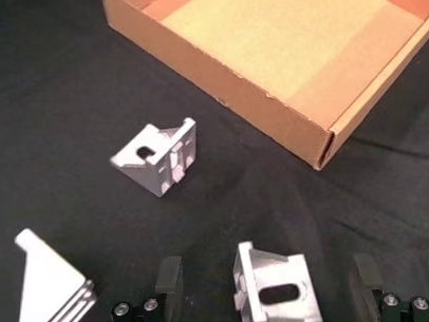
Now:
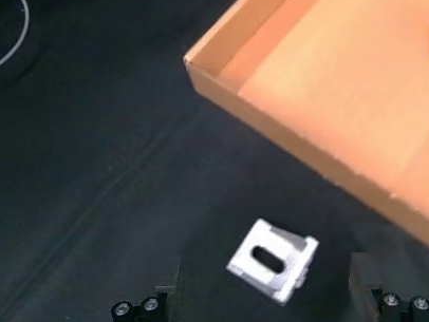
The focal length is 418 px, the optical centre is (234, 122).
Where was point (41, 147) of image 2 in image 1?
out of view
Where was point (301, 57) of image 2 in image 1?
[210, 12]
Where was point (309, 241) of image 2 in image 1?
[188, 120]
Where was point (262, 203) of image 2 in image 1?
[155, 115]
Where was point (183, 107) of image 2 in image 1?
[94, 36]
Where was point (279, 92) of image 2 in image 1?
[186, 34]
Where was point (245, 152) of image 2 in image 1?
[147, 75]
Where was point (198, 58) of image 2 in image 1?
out of view
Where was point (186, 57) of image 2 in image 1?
out of view
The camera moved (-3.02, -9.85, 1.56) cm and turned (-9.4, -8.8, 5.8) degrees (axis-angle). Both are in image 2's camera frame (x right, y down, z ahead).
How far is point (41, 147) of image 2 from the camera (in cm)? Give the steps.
In image 1: out of view, so can't triangulate
Depth by eye ~ 29.6 cm
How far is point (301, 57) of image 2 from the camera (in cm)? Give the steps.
In image 1: (210, 12)
Lens distortion: small
With the camera's turn undone = (210, 12) rotated by (9.4, 8.8, -5.8) degrees = (260, -66)
Parallax in y = -66 - 57 = -123 px
Pixels from centre = -66 - 122 = -188 px
Depth = (focal length * move down - pixels from centre * move ahead) / parallax = (418 * (-9.85) - (-188) * 1.56) / (-123) = (-4117.3 - (-293.28)) / (-123) = -3824.02 / (-123) = 31.1 cm
